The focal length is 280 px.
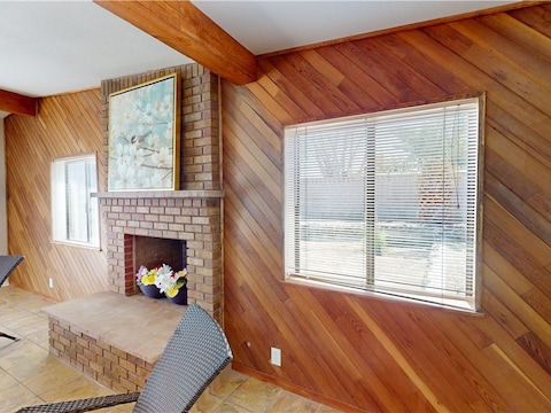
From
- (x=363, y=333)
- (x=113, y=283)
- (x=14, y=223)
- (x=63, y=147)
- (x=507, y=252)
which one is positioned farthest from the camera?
(x=14, y=223)

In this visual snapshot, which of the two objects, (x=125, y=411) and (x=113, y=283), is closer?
(x=125, y=411)

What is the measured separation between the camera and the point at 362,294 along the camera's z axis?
74.9 inches

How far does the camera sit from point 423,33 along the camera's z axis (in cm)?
171

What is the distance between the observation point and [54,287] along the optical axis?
395 cm

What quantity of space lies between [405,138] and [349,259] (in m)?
0.89

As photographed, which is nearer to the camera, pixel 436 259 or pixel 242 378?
pixel 436 259

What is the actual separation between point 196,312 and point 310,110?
1513 millimetres

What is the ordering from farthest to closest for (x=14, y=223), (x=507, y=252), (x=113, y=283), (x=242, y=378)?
(x=14, y=223), (x=113, y=283), (x=242, y=378), (x=507, y=252)

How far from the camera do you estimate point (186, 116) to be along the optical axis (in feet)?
8.13

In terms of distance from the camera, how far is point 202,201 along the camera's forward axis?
2355 mm

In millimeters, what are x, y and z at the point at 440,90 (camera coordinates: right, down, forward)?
(982, -691, 1650)

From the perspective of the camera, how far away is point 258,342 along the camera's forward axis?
2309mm

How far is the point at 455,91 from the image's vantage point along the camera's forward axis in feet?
5.30

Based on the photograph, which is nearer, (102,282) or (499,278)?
(499,278)

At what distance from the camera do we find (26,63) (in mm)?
2683

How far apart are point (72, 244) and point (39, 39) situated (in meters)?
2.44

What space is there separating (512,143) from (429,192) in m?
0.48

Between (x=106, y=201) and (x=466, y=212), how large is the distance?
322 centimetres

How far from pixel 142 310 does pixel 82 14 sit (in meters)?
2.29

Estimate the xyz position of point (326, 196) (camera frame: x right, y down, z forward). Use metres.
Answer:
(0.38, -0.07, 2.04)

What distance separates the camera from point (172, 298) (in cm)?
272

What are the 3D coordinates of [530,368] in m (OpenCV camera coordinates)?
(1.39, 0.89, 1.49)
